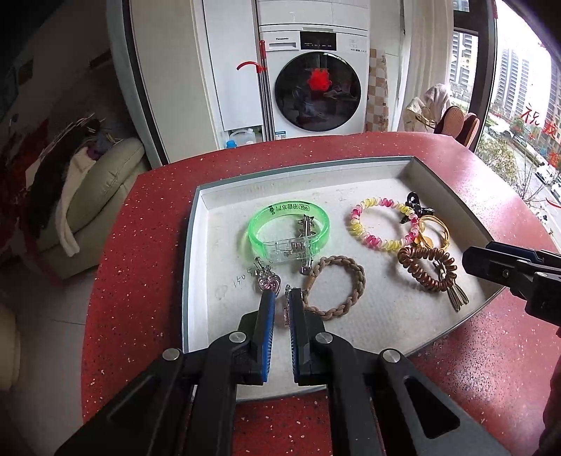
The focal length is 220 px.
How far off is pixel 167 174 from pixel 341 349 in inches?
14.80

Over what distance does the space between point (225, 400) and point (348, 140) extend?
1.350 ft

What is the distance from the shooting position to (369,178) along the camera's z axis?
0.26m

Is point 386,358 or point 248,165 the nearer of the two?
point 386,358

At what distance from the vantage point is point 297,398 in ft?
0.39

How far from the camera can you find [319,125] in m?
1.13

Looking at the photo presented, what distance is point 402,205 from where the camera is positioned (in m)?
0.20

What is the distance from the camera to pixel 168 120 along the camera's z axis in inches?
28.82

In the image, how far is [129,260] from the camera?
21.1 centimetres

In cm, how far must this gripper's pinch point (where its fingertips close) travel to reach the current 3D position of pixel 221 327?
6.3

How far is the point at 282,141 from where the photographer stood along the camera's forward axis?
0.36 meters

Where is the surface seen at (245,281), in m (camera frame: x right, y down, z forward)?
(-0.032, 0.035, 0.179)

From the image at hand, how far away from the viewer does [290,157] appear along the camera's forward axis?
1.057ft

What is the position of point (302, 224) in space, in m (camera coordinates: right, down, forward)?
(0.019, -0.015, 0.213)

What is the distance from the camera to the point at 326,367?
0.07 m

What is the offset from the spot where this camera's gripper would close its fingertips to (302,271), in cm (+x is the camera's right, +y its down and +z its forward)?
(1.6, -0.8, 4.8)

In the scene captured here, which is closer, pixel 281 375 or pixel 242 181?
pixel 281 375

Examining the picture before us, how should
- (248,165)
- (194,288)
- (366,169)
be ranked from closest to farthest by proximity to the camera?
(194,288) → (366,169) → (248,165)

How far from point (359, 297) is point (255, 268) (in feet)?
0.30

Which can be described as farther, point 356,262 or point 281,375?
point 356,262

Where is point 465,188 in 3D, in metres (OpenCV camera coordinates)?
(0.305, -0.086, 0.258)

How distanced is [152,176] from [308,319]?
0.38m

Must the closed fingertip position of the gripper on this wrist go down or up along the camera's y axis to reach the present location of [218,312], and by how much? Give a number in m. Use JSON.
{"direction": "down", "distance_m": 0.024}

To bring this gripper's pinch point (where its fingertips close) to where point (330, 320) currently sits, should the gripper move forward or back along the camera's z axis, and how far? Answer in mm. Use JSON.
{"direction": "forward", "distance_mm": 21}

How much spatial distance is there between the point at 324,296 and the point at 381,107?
4.664 feet

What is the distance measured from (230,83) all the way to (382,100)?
0.92 meters

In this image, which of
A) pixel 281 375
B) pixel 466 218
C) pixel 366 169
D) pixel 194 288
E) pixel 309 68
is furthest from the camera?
pixel 309 68
